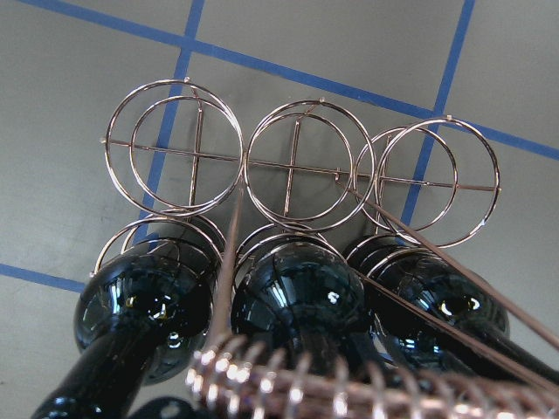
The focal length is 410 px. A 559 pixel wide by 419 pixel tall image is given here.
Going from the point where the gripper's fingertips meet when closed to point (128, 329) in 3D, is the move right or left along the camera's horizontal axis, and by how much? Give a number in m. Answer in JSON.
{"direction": "left", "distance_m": 0.082}

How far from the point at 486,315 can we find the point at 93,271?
32.6 centimetres

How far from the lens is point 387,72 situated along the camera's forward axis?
1.239 feet

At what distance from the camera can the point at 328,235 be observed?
390 millimetres

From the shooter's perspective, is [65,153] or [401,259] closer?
[401,259]

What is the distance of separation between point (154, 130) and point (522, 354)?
1.055ft

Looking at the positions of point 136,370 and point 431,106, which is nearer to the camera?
point 136,370

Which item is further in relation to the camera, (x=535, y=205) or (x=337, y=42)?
(x=535, y=205)

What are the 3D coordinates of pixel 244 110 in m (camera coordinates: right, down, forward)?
(-0.034, -0.091, 0.372)

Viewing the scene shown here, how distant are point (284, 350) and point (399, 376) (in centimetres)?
4.7

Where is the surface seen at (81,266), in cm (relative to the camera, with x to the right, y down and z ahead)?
(-18.6, 5.3, 37.8)

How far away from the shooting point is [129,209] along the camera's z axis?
0.375m

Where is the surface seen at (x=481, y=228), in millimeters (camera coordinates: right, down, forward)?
(198, 18, 402)

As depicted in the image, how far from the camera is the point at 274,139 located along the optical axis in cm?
37.7

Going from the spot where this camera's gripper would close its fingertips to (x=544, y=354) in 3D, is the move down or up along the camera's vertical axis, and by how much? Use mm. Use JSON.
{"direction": "down", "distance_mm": 95}

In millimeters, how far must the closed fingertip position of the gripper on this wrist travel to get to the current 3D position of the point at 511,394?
70

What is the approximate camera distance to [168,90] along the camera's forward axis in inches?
14.36

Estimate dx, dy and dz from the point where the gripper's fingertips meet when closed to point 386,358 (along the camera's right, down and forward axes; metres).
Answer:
(0.052, 0.033, 0.086)

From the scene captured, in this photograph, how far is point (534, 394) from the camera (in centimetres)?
11.0

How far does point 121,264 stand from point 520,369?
19.4 cm

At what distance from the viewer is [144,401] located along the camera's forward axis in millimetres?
398

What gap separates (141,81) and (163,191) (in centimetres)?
10.0

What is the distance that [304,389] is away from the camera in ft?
0.397

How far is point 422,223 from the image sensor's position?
15.65 inches

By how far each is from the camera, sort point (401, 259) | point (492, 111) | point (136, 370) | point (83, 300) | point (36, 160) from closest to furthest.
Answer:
point (136, 370) → point (83, 300) → point (401, 259) → point (36, 160) → point (492, 111)

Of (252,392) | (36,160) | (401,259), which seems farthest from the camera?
(36,160)

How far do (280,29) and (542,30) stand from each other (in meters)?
0.251
